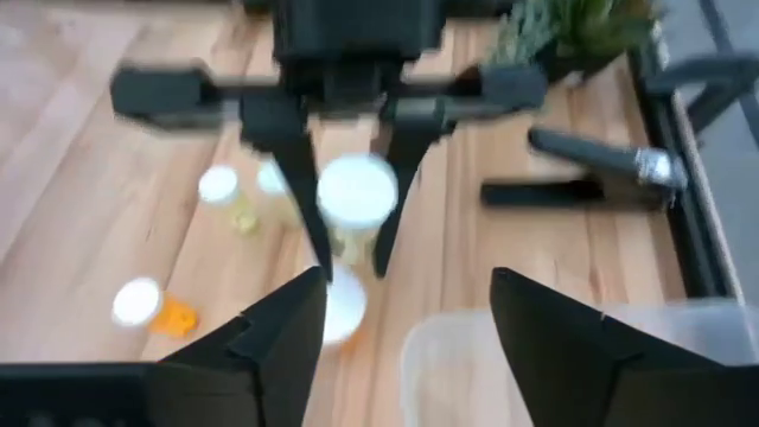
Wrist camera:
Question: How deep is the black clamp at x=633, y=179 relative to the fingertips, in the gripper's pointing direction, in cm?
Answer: 16.1 centimetres

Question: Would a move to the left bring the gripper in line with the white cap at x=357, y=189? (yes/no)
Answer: yes

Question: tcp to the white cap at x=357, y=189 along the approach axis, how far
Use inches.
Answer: 1.1 inches

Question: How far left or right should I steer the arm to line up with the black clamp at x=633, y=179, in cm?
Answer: right 16.7 centimetres

